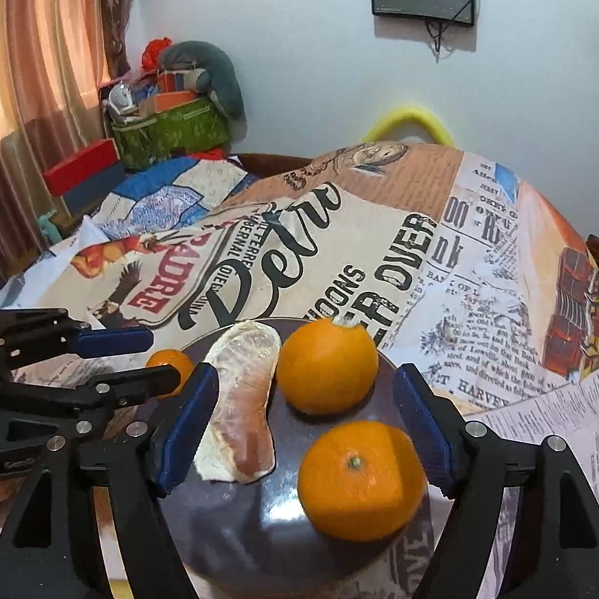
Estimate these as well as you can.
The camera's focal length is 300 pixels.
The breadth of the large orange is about 6.3 cm.
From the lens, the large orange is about 17.0 cm away.
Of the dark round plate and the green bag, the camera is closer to the dark round plate.
